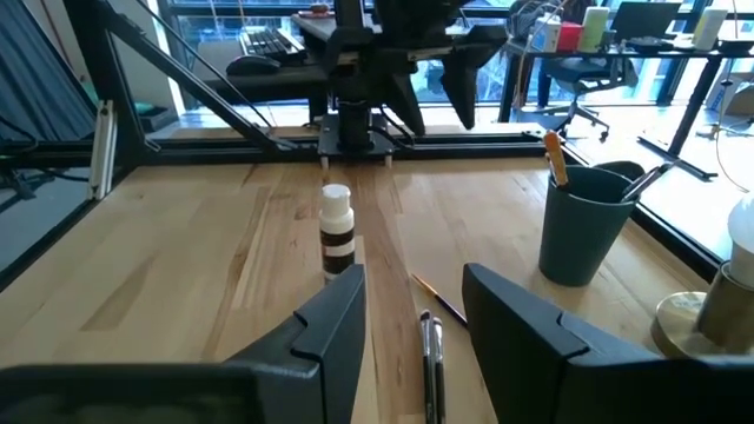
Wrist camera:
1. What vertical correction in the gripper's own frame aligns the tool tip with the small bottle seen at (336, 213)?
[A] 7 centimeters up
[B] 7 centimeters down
[B]
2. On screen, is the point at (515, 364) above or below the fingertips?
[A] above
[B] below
[B]
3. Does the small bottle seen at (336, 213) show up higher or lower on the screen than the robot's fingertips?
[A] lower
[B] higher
[B]
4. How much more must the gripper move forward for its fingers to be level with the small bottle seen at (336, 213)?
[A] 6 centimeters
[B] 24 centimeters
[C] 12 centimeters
[B]
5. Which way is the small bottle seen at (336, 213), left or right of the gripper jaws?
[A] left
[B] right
[A]
